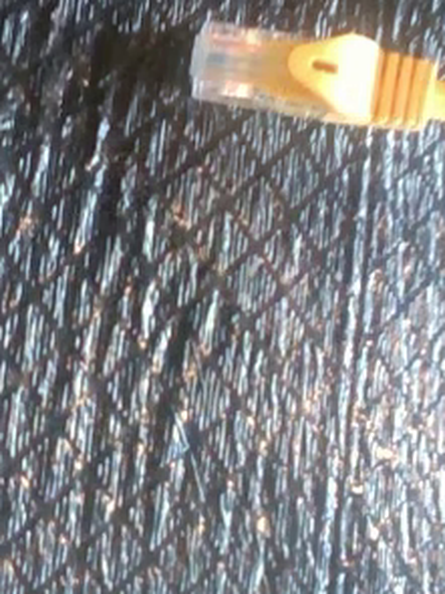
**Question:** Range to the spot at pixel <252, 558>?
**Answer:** 202 mm

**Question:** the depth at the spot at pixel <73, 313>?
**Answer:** 186 mm

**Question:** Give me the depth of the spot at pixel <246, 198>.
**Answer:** 200 mm

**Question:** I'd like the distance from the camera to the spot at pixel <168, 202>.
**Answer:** 193 mm

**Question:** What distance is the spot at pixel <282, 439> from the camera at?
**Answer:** 204 mm

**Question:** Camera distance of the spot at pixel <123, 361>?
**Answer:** 190 mm

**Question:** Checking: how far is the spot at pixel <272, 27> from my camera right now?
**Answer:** 203 mm

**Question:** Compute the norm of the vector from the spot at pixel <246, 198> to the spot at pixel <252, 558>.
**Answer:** 59 mm

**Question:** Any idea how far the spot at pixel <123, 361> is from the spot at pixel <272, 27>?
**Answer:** 61 mm

